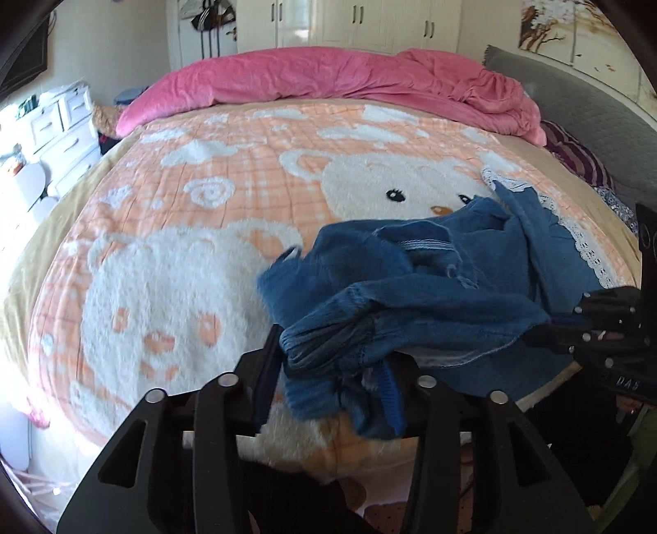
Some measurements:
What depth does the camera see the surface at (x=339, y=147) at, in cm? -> 39.3
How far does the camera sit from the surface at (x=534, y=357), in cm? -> 12.5
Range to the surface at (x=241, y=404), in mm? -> 68
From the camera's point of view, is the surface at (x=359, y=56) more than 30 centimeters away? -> Yes
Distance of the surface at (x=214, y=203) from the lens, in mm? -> 271
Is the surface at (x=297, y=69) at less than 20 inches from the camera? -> No
